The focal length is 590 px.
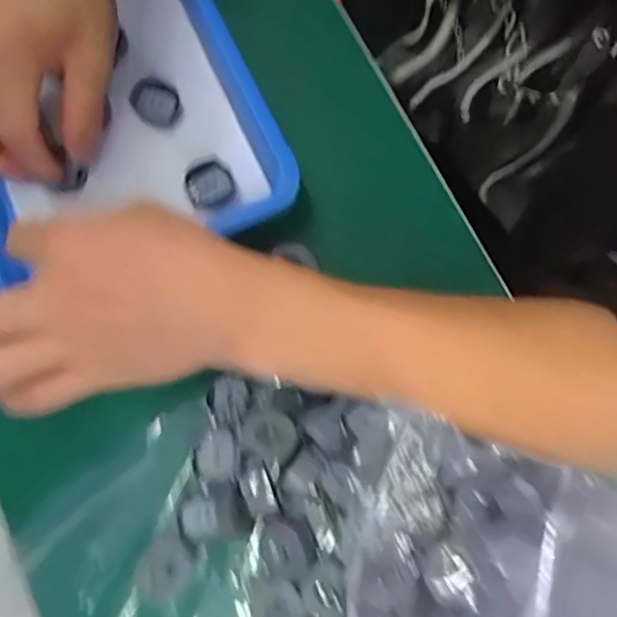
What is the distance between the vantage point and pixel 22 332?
0.842ft

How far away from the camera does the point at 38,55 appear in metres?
0.280

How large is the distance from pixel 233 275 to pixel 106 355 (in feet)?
0.217

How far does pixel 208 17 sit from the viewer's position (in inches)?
13.56

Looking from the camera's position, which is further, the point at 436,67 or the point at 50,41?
the point at 436,67

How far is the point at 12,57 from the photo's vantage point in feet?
0.903

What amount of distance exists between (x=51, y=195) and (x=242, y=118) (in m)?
0.125

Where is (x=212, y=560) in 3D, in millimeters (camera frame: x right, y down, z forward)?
(-47, 123, 290)

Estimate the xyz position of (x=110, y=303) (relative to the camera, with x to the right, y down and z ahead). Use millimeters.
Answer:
(-88, -2, 264)

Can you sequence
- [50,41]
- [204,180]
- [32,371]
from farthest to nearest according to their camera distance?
[204,180] > [50,41] > [32,371]

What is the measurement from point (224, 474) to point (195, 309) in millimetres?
90

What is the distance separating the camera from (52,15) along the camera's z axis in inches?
11.12

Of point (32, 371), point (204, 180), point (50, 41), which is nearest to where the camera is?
point (32, 371)

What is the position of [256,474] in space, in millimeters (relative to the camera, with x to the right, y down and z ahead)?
(-25, 80, 288)

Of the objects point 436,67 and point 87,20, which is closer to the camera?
point 87,20

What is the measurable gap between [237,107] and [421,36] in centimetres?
13.0

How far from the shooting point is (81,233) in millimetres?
282

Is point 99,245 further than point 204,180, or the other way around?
point 204,180

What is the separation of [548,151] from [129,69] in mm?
243

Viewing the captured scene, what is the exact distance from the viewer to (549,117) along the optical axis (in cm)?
30.6

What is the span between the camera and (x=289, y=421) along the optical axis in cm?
30.3

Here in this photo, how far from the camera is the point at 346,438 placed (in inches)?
11.48

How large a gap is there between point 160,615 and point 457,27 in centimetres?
35.6
